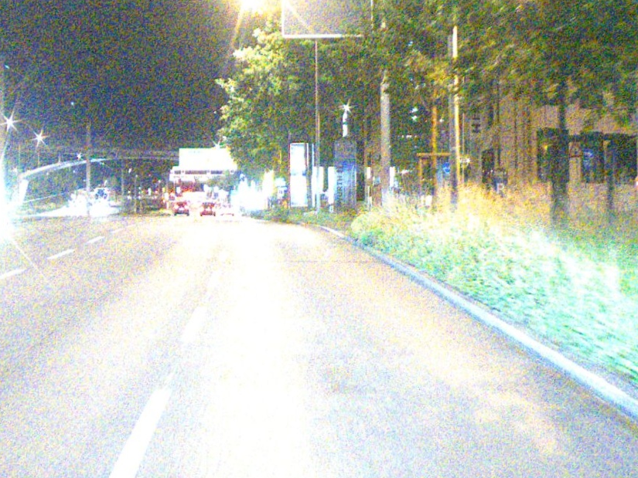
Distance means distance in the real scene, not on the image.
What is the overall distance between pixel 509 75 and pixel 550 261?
5.08 m

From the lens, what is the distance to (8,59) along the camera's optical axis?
187 ft

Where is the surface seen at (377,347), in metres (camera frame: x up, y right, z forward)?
(-0.97, 0.55, 11.71)

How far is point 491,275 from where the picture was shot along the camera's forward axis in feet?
48.0

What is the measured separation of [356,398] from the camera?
894 centimetres

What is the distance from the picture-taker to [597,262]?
11441mm

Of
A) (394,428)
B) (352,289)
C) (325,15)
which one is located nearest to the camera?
(394,428)

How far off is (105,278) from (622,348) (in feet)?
37.2

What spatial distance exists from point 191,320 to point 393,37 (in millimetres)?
15005

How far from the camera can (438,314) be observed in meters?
14.8

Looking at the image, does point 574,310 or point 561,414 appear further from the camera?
point 574,310

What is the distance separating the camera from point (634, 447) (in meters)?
7.36

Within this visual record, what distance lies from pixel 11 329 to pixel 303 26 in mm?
20901

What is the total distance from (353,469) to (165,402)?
8.15ft

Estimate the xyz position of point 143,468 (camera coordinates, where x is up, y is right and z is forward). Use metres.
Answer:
(-1.17, -0.94, 6.73)

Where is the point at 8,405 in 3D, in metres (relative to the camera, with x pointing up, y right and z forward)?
(-1.07, -2.10, 8.50)

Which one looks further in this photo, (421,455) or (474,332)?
(474,332)

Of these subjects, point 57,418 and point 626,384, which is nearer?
point 57,418

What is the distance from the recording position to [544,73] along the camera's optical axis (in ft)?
54.4

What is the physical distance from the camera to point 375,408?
8.62 meters

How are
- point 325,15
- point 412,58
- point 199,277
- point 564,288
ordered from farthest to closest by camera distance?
point 325,15, point 412,58, point 199,277, point 564,288

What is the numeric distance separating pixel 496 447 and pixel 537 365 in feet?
11.1

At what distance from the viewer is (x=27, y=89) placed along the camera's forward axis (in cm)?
5680
